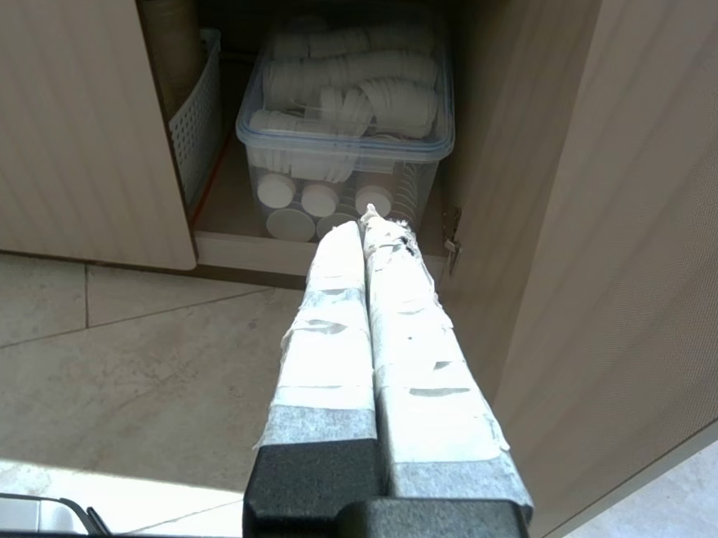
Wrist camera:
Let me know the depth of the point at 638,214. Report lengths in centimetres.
33.8 centimetres
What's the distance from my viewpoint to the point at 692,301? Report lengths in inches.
11.4 inches
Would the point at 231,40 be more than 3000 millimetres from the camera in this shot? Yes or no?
no
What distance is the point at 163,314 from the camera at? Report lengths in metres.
0.871 metres
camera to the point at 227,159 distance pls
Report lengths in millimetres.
997 millimetres
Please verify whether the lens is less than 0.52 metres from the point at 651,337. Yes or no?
yes
